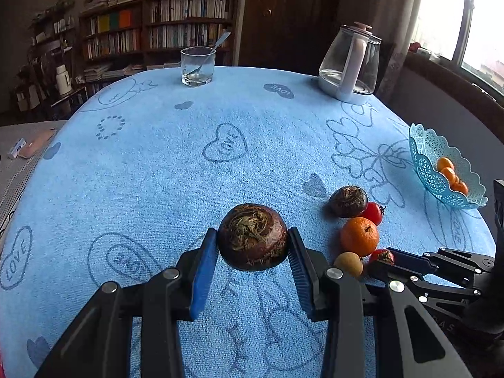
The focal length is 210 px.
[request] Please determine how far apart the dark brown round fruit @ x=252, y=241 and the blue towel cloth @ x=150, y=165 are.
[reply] 18.3 centimeters
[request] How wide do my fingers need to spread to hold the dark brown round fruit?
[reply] 3.6 centimeters
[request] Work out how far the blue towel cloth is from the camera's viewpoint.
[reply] 23.2 centimeters
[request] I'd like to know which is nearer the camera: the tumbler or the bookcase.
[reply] the tumbler
